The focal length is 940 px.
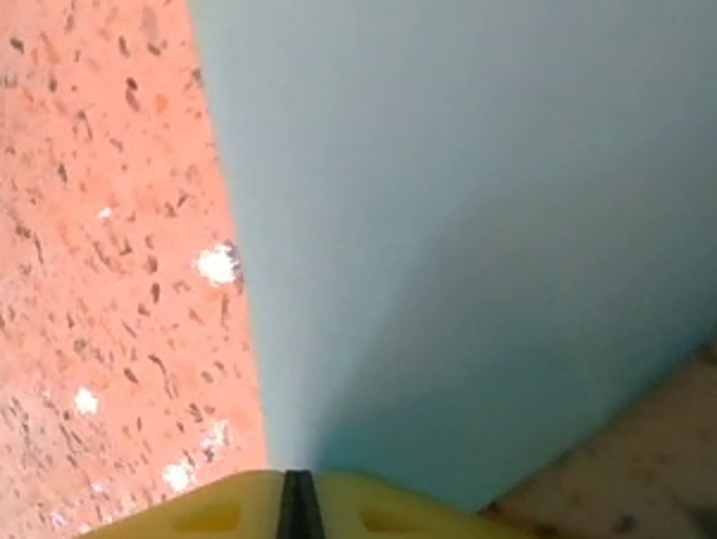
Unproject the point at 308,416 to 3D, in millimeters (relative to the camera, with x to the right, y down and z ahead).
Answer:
(-5, 15, 99)

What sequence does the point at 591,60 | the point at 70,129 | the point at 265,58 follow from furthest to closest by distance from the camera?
the point at 70,129
the point at 265,58
the point at 591,60

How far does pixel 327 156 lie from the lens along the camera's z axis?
0.270ft

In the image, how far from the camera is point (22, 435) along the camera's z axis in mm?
164

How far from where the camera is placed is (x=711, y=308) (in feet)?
0.208

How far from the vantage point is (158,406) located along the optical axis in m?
0.123

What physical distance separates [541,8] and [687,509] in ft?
0.123

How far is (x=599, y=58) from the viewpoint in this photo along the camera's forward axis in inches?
2.41

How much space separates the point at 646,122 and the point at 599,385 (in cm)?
2.1

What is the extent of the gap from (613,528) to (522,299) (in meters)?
0.019

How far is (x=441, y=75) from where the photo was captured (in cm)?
7.0

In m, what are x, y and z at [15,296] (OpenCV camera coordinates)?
(-0.053, 0.004, 0.143)

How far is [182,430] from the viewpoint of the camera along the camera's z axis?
0.397ft

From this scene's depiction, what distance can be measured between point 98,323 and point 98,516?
0.042m

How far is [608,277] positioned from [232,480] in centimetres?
4.0

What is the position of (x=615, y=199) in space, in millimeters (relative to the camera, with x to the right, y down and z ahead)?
(17, -5, 65)

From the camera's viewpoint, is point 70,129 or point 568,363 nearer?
point 568,363

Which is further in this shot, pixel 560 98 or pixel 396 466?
pixel 396 466

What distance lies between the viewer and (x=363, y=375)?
0.297ft

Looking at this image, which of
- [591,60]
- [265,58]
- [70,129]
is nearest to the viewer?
[591,60]

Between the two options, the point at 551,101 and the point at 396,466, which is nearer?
the point at 551,101

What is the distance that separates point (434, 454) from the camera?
0.088 meters

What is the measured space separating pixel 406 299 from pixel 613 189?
0.078 ft
